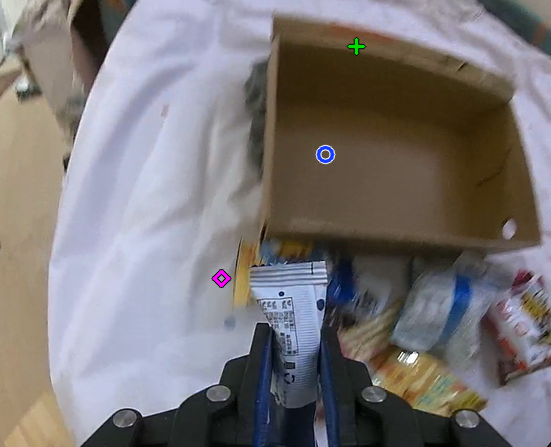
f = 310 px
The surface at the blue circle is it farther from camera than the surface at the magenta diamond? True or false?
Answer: true
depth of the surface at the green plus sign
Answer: It's about 25.7 cm away.
